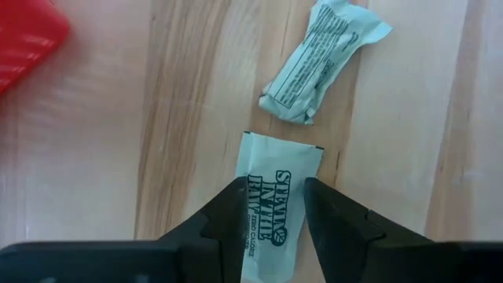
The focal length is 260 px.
forward distance from the fingertips along the gripper's pointing direction to the crinkly green-and-white packet near column 344, row 27:
0.3 in.
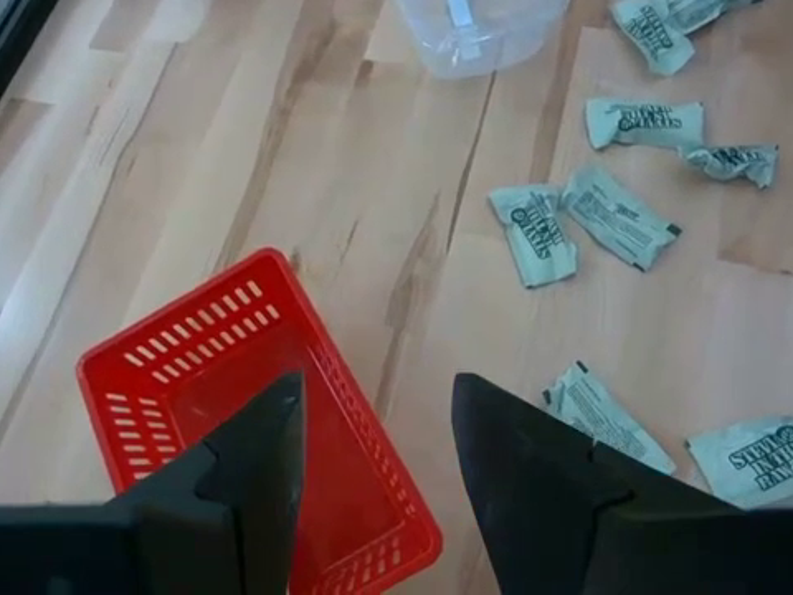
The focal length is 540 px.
forward distance from the fingertips along the gripper's pointing direction to the crinkly green-and-white packet near column 630, row 123:
8.5 in.
